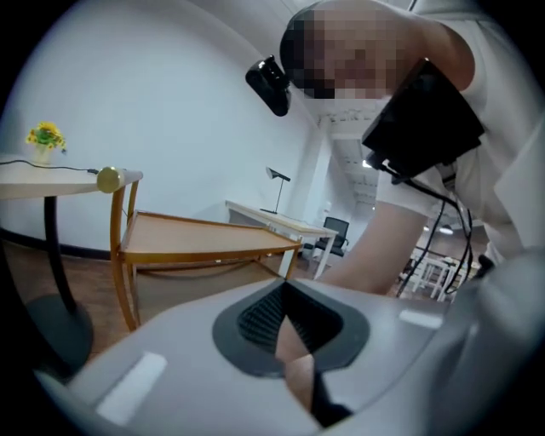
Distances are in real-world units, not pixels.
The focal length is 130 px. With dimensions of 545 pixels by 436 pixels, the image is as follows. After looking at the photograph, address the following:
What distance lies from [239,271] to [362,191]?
489.8cm

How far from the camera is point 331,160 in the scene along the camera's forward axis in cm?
286.1

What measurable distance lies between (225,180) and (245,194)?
0.303 metres

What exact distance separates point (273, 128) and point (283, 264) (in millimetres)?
1598

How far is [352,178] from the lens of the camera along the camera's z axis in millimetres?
3996

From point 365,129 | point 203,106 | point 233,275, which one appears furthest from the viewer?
point 365,129

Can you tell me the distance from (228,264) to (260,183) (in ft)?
3.712

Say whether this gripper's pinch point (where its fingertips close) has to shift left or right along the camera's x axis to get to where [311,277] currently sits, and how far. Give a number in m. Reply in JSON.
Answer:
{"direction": "right", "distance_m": 0.502}

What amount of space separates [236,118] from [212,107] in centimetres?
26.8

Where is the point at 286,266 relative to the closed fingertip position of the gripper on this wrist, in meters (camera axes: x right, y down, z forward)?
(0.071, 0.270, 0.696)

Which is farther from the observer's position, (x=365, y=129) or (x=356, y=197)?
(x=356, y=197)

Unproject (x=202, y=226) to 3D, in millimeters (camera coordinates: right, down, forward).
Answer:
(-263, 31, 433)

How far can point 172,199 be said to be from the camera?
0.941 meters

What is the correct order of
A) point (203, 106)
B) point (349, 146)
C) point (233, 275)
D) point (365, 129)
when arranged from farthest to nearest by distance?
1. point (349, 146)
2. point (365, 129)
3. point (203, 106)
4. point (233, 275)

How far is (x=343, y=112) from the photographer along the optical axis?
173.8 cm

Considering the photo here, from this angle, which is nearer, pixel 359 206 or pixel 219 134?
pixel 219 134

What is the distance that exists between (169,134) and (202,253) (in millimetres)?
1149

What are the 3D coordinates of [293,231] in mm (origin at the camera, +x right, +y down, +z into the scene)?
(113, 82, 760)

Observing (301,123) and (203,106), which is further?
(301,123)

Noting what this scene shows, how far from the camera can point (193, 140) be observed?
3.008 feet

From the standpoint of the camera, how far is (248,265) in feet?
2.384

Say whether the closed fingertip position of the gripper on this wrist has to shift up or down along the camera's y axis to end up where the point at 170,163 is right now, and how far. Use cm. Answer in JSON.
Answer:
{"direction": "up", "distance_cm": 49.5}

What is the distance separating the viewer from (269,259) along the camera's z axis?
1.864 metres

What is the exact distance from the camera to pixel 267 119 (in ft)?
4.472

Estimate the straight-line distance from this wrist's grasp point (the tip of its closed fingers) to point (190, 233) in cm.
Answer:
32.7

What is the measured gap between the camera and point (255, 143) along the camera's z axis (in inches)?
53.70

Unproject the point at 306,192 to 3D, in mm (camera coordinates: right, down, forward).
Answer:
(531, -402, 2040)
